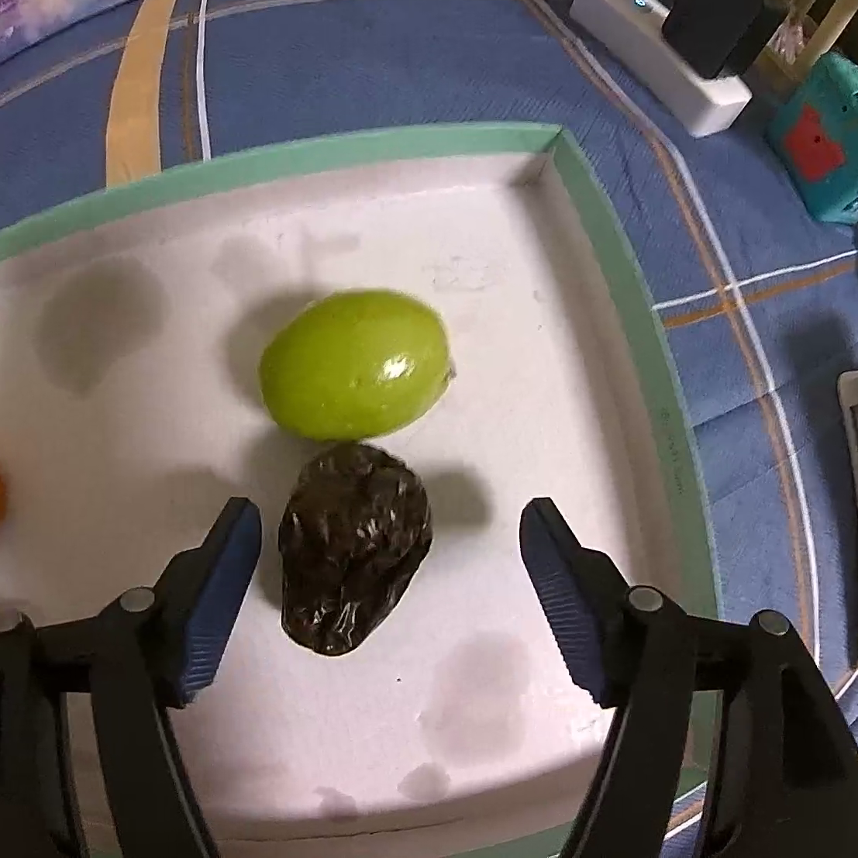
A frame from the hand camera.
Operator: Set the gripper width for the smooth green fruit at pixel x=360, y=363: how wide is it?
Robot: approx. 4.7 cm
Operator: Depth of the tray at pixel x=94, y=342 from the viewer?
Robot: approx. 14.2 cm
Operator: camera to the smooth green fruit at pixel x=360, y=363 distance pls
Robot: approx. 10.8 cm
